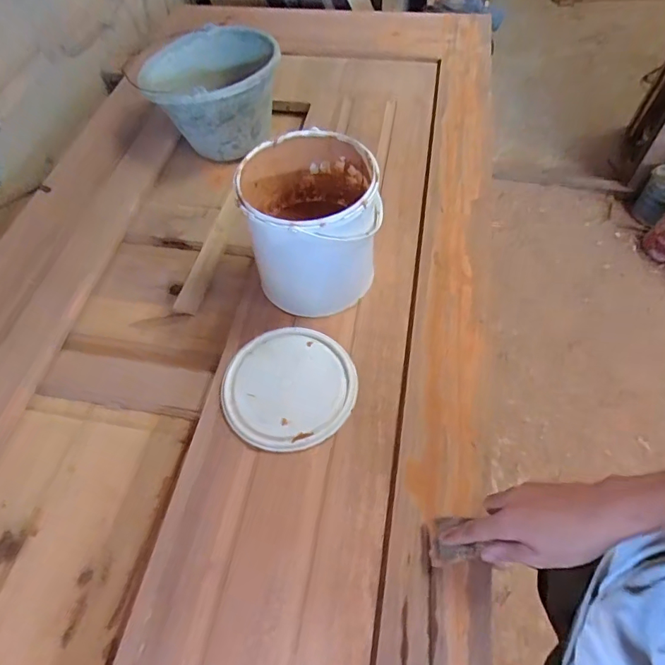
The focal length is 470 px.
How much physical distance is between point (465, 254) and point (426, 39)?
70.1 cm

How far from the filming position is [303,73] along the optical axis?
3.563 ft

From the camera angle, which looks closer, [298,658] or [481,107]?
[298,658]

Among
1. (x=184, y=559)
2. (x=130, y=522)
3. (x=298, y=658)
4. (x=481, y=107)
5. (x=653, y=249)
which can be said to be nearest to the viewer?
(x=298, y=658)

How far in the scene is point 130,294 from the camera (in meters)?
0.786

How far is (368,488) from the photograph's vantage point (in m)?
0.551

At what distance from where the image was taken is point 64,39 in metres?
1.251

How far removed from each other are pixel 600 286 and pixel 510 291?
392 mm

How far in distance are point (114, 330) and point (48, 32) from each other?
38.35 inches

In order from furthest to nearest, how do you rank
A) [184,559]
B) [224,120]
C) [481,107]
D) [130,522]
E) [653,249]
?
[653,249]
[481,107]
[224,120]
[130,522]
[184,559]

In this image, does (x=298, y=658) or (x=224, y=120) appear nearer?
(x=298, y=658)

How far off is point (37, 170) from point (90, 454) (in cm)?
77.4

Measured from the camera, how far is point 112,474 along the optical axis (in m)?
0.617

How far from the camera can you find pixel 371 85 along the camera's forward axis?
108.6 centimetres

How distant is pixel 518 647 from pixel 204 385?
1.095 meters

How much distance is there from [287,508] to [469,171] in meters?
0.681

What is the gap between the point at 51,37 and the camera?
1.226 m

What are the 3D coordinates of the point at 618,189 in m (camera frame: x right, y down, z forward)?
(1.305, -0.652, 2.163)

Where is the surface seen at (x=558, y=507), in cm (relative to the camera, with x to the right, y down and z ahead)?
(20.2, 15.7, 42.5)

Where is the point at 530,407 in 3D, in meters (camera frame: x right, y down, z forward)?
(0.655, 0.249, 1.570)

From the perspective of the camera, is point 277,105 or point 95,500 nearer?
point 95,500

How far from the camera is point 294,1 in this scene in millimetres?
1680

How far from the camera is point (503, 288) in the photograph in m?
1.884
